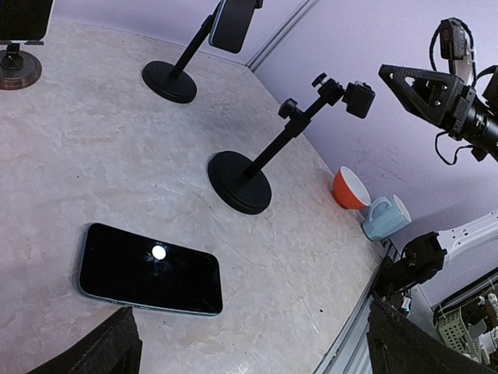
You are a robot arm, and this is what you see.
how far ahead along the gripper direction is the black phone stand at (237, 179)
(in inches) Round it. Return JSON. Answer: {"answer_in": 12}
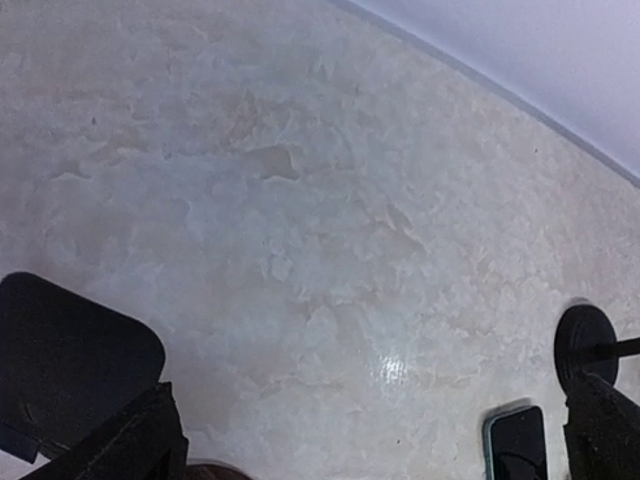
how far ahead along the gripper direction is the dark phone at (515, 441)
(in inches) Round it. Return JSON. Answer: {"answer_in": 6}
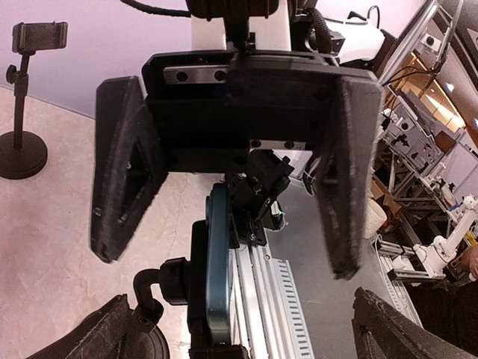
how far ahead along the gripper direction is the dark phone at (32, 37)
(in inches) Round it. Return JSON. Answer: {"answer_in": 8}
